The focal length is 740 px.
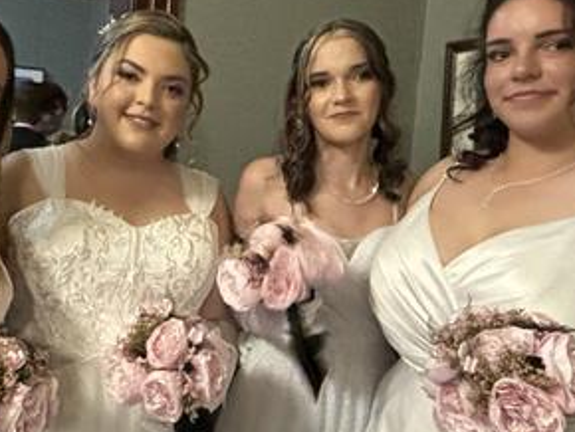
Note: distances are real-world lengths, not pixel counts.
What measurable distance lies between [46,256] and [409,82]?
1723 mm

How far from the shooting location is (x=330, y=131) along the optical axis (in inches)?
76.4

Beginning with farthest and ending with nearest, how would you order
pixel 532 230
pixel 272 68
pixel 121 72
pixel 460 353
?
pixel 272 68 > pixel 121 72 > pixel 532 230 > pixel 460 353

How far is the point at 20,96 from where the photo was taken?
312cm

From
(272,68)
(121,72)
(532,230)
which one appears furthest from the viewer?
(272,68)

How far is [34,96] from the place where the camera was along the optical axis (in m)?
3.06

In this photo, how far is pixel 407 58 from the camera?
2859mm

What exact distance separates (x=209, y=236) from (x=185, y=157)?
2.68 ft

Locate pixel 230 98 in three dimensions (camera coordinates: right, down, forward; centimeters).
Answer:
(-20, -40, 254)

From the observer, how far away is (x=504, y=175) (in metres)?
1.59

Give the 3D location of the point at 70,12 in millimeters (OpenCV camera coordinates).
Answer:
(-1716, -1602, 5739)

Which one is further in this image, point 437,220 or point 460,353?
point 437,220

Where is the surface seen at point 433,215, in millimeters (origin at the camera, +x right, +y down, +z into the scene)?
(302, -1, 1618)

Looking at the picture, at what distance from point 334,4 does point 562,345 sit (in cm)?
185

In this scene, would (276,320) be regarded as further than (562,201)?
Yes

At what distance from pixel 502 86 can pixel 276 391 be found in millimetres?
870

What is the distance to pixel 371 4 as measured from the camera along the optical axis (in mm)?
2748

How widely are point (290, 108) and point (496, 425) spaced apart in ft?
3.81

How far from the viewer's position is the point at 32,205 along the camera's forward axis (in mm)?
1664

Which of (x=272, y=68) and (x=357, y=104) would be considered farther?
(x=272, y=68)

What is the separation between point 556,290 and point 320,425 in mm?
724

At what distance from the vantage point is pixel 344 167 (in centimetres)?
204

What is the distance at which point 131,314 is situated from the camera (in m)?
1.62
